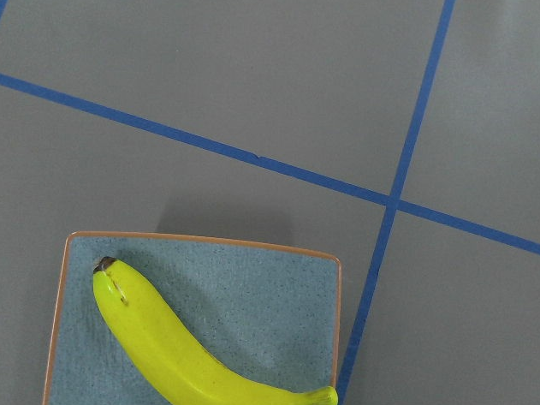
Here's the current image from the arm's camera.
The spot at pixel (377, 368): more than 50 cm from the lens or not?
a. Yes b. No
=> b
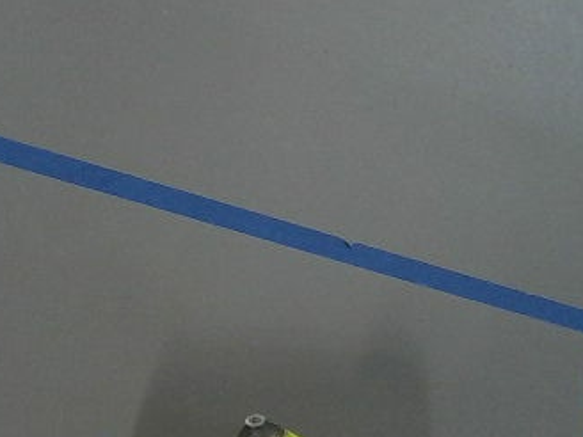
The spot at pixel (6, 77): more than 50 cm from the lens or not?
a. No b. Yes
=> a
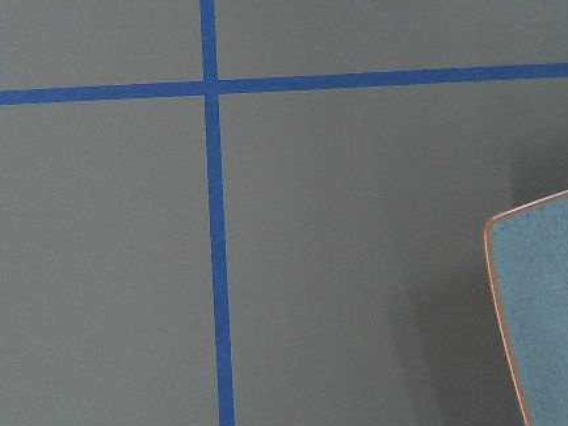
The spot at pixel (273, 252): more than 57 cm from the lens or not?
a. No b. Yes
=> a
